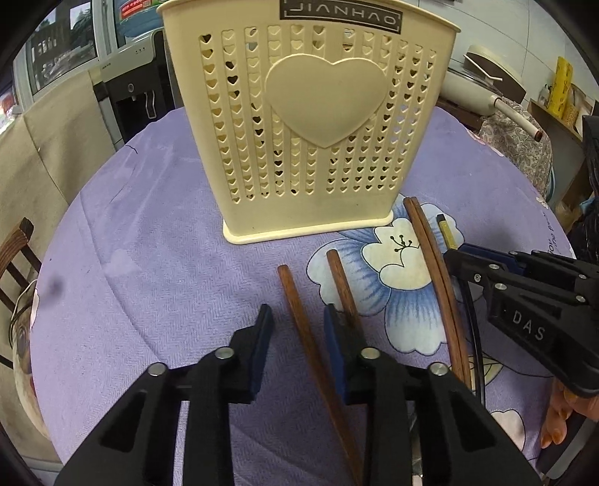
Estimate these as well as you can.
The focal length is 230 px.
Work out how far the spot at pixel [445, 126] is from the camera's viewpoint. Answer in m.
0.308 metres
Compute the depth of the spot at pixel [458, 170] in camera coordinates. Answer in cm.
22.4 centimetres
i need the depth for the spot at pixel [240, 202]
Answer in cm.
13.2 centimetres
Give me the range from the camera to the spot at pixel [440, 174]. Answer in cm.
21.7 centimetres
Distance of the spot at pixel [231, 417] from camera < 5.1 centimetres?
No
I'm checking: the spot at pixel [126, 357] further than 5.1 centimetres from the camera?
Yes
